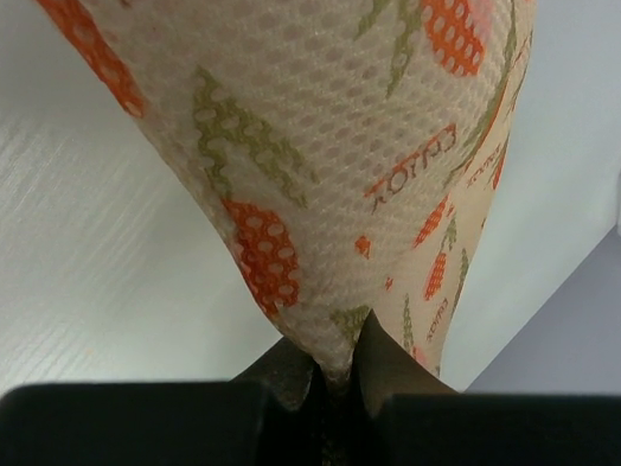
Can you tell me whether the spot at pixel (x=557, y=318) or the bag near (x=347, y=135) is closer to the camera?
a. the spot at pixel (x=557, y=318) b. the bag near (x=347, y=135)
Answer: b
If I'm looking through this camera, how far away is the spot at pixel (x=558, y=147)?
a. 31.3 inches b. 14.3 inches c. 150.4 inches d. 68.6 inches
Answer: b
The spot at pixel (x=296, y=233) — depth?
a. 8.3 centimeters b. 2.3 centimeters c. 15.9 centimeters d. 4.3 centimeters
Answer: a
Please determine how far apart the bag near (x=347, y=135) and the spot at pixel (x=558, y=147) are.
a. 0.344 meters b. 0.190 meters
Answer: a
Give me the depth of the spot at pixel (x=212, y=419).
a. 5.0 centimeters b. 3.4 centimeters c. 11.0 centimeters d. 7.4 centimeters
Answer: b
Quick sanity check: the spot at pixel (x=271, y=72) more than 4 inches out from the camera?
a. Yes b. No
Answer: b
